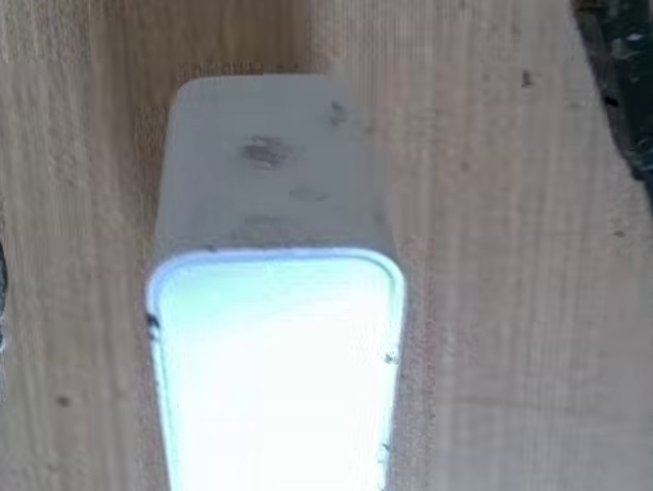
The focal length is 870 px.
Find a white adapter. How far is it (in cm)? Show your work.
Location: (278, 287)
Endpoints: (149, 320), (402, 320)
Apparent size = 402 - 149 = 253 px
True size ~ 2.8 cm
Distance = focal length * true size / apparent size = 870 * 2.8 / 253 = 9.6 cm
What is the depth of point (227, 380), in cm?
10.2
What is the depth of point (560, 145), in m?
0.151
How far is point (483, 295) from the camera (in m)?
0.162
